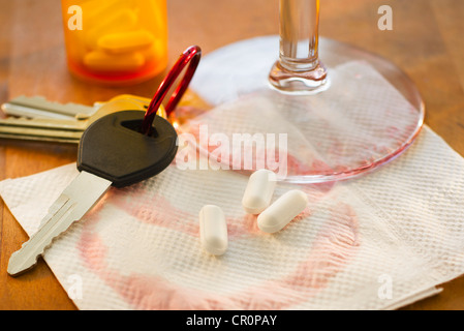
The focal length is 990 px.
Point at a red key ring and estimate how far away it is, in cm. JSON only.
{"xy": [168, 83], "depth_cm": 28.6}
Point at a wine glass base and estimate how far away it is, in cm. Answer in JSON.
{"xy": [331, 113], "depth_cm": 30.1}
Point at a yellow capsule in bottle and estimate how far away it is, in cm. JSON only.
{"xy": [114, 61], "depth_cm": 32.2}
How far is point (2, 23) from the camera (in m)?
0.360
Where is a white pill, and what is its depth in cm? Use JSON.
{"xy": [282, 211], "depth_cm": 26.2}
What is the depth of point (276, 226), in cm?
26.1
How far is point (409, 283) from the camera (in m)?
0.248
